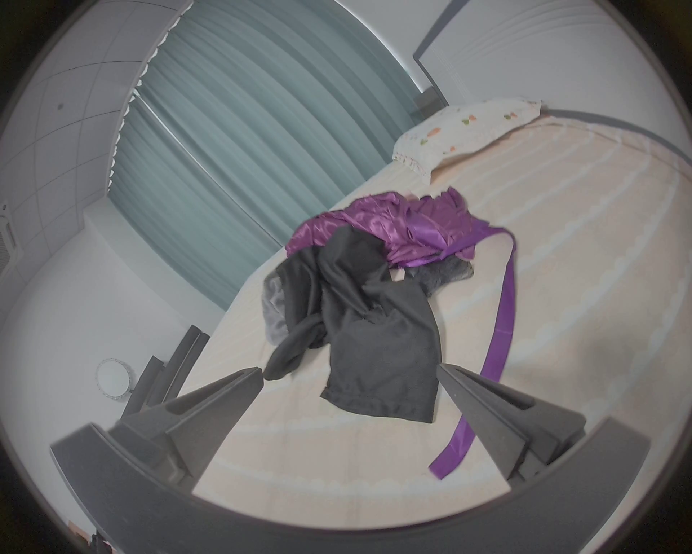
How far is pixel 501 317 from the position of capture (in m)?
0.144

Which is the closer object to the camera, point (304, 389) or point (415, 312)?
point (415, 312)

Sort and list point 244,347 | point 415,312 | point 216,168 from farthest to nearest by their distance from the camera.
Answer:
point 216,168, point 244,347, point 415,312

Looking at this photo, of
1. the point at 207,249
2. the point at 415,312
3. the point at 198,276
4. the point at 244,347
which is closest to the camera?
the point at 415,312

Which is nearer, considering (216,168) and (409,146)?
(409,146)

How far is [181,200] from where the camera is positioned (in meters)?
1.462

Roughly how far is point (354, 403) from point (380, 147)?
4.966 ft

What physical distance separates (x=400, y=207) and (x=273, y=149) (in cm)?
141.8

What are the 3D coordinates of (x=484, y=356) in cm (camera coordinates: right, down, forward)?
(12.4, 7.0, 13.6)

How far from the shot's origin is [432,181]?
44.0cm

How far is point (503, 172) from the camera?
268 millimetres

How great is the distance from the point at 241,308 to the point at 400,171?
41.14 inches

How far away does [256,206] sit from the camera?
4.965 ft

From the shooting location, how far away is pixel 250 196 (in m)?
1.452

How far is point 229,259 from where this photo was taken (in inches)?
75.16

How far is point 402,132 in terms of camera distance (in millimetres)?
1126

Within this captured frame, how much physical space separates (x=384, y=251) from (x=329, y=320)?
14.2 cm

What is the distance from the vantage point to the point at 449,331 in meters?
0.177

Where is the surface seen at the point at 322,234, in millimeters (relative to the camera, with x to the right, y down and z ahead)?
(-50, -92, 391)

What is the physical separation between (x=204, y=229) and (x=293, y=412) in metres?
2.154

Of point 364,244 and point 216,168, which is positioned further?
point 216,168

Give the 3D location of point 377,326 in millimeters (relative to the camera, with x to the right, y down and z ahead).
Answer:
(39, 60, 226)

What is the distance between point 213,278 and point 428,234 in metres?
2.628
